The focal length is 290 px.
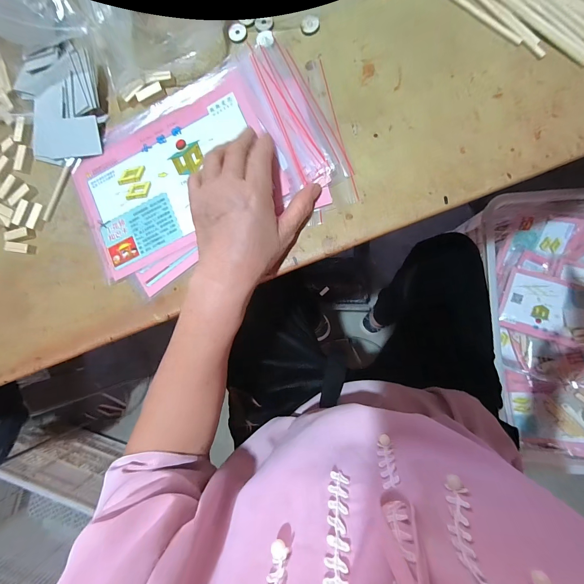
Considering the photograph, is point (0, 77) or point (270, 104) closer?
point (270, 104)

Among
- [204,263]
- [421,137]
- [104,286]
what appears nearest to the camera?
[204,263]

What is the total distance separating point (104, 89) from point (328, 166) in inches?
10.61

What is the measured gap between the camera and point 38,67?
32.8 centimetres

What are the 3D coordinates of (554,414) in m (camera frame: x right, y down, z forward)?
(0.603, 0.282, 0.663)

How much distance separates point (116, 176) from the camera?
0.32m

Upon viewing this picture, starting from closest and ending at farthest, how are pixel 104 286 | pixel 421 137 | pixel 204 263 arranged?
pixel 204 263 → pixel 421 137 → pixel 104 286

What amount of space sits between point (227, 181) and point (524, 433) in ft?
2.90

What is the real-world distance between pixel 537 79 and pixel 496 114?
0.05 meters

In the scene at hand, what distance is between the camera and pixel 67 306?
318 millimetres

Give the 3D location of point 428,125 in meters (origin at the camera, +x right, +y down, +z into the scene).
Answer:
(0.132, -0.161, 0.279)

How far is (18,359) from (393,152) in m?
0.45

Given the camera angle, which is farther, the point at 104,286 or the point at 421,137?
the point at 104,286

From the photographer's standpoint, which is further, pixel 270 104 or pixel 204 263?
pixel 270 104

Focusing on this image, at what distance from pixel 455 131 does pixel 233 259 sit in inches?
9.53

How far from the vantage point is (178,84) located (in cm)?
31.8

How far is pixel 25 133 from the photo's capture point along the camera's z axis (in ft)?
1.10

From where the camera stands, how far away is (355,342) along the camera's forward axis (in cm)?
101.2

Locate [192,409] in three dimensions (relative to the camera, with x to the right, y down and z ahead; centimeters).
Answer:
(-9.4, 11.1, 27.2)

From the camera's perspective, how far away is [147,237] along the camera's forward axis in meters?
0.31

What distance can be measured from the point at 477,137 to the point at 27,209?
18.94 inches

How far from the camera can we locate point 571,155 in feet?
0.84

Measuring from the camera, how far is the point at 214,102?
307 mm
